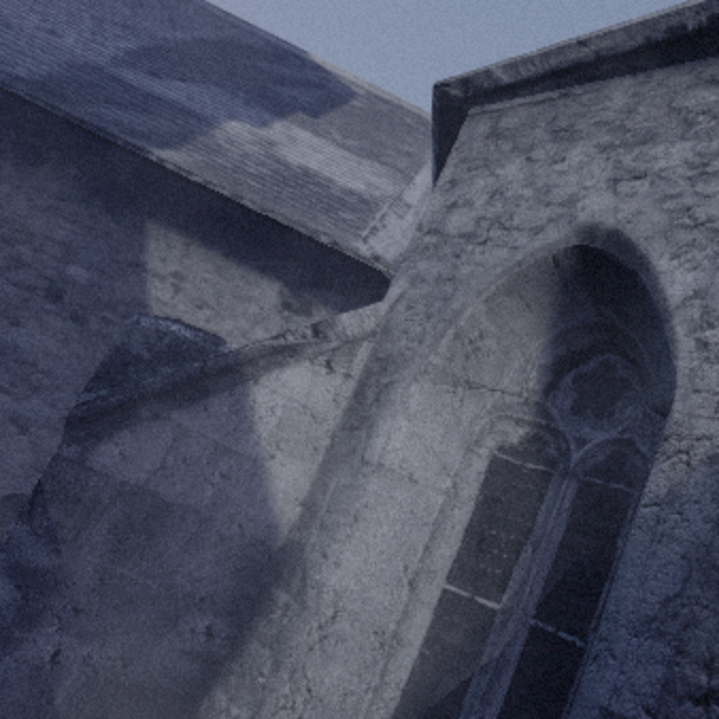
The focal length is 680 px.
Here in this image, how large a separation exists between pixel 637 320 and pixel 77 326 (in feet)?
17.9

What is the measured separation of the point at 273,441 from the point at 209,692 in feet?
3.90

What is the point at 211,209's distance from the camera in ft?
23.5

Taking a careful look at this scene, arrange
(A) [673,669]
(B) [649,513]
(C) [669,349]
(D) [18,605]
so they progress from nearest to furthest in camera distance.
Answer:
(A) [673,669] → (B) [649,513] → (C) [669,349] → (D) [18,605]

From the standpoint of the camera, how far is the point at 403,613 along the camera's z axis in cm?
311

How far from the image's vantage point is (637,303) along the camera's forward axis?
283cm

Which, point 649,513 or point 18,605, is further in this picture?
point 18,605

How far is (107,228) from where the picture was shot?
7.05 metres

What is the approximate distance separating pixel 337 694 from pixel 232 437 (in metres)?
1.28

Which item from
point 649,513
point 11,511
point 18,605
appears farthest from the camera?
point 11,511

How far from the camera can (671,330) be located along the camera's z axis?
8.14ft

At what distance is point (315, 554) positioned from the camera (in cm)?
323

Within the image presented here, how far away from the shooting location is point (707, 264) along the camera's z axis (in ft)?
8.26

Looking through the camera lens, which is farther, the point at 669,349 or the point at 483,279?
the point at 483,279

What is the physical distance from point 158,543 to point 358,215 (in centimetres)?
503

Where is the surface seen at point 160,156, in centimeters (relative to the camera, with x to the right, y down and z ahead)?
(-179, -189, 663)

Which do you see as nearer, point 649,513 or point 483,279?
point 649,513

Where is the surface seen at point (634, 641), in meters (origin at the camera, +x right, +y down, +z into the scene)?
(0.87, 0.88, 2.03)

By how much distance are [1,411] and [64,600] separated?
3.90m

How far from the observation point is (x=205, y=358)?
3.66 metres

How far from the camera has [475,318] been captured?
331cm

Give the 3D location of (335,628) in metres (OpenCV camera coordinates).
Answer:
(-0.09, 1.19, 3.05)

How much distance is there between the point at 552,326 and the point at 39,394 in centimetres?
508
